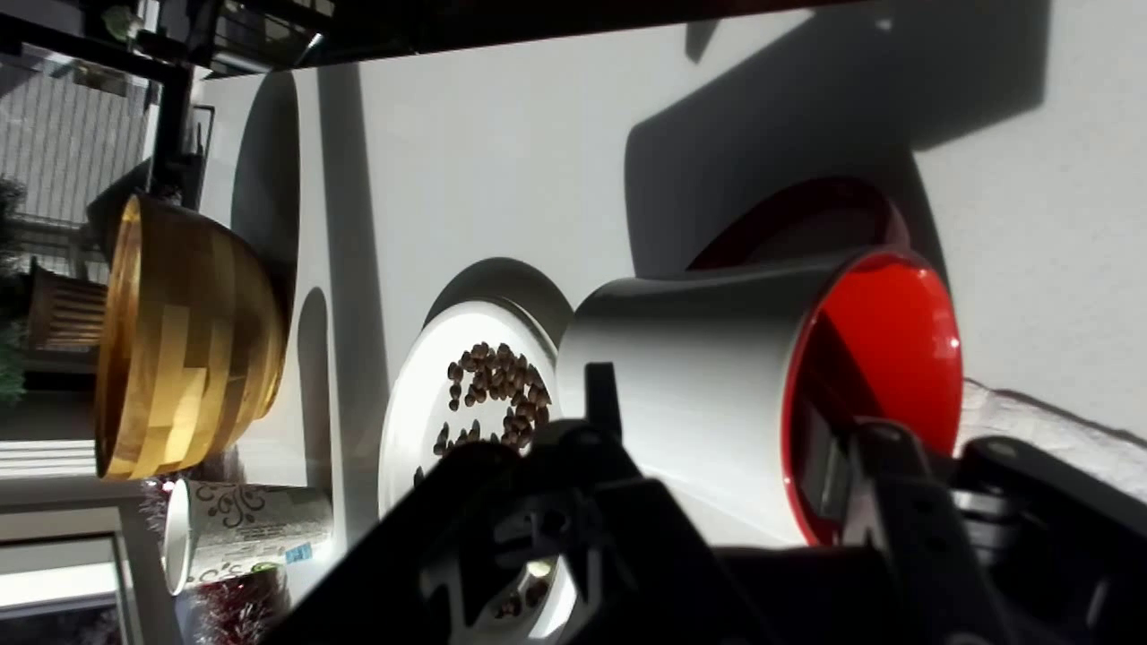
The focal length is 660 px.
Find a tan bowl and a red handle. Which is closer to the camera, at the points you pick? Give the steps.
Tan bowl: pixel (194, 359), depth ≈ 62.3 cm
Red handle: pixel (806, 224), depth ≈ 24.5 cm
Depths: 24.5 < 62.3
Closer to the camera: red handle
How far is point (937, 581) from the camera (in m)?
0.08
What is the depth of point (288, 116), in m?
0.81
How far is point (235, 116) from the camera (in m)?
1.04
